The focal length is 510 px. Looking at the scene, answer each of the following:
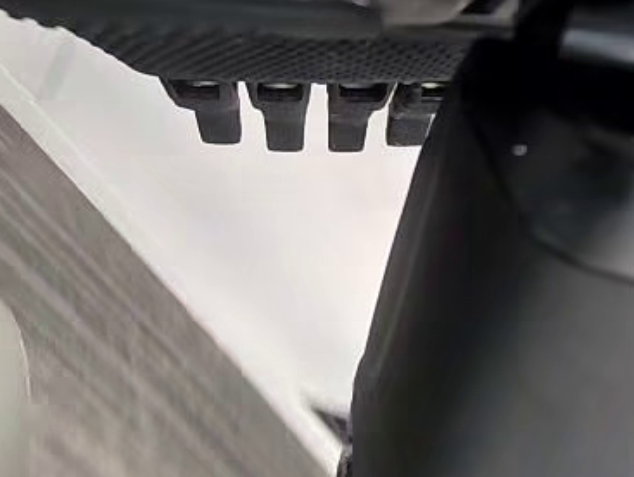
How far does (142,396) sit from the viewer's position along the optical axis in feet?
2.256

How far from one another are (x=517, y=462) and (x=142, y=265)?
2.238 ft

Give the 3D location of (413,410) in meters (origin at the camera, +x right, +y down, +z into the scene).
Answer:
(0.012, 0.022, 0.066)

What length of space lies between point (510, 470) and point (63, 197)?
2.238 feet

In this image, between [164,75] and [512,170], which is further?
[164,75]

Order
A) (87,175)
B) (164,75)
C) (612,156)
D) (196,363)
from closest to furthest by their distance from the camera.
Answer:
(612,156) → (164,75) → (87,175) → (196,363)

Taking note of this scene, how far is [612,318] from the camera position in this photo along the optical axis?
49mm

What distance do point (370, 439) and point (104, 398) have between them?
2.201ft

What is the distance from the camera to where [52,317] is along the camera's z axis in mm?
631

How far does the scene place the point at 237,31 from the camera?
0.195 feet

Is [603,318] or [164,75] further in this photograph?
[164,75]

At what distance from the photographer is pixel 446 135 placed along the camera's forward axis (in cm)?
5.7

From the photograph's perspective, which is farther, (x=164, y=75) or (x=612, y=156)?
(x=164, y=75)

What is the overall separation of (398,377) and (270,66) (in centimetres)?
4.9

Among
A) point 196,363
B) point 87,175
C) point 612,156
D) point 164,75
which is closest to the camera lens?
point 612,156

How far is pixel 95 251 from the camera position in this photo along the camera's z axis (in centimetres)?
66.4

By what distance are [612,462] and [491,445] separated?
0.041 ft

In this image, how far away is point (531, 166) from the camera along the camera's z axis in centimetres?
4.8

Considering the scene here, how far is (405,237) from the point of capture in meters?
0.069

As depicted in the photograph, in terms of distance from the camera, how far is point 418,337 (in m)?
0.064

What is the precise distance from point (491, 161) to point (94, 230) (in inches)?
26.98

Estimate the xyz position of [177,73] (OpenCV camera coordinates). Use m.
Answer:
(-0.023, -0.027, 0.081)

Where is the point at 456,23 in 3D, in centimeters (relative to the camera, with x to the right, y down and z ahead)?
(1.6, -2.4, 5.7)
